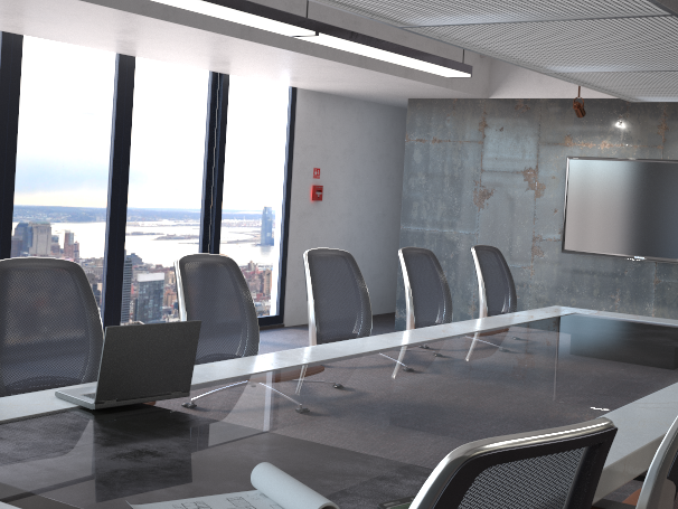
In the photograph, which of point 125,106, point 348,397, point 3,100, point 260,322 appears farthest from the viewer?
point 260,322

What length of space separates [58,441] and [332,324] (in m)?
2.73

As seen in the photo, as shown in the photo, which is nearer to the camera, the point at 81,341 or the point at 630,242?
the point at 81,341

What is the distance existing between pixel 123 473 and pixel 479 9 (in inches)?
97.3

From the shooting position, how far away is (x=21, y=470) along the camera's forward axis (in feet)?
8.76

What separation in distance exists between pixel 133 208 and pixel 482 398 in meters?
5.85

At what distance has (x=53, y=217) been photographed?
837 centimetres

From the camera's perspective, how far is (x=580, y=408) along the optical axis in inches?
145

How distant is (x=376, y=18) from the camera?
4.47 metres

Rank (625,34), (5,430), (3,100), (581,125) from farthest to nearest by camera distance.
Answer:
1. (581,125)
2. (3,100)
3. (625,34)
4. (5,430)

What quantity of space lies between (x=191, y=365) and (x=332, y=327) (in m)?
2.08

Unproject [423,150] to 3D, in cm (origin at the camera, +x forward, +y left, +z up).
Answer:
(1067, -91, 113)

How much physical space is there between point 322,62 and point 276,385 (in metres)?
4.70

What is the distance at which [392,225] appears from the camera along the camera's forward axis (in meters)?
12.3

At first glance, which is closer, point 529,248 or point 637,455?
point 637,455

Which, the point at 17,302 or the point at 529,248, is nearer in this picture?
the point at 17,302

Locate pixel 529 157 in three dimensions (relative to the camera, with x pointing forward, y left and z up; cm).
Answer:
(992, -194, 99)

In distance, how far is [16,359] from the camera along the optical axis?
12.9 feet

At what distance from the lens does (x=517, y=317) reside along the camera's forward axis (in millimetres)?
6364

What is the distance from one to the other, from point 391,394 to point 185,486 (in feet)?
4.44

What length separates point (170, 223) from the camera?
9.43m

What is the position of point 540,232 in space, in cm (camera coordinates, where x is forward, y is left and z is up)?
(987, -203, 22)

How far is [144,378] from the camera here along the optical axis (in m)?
3.43
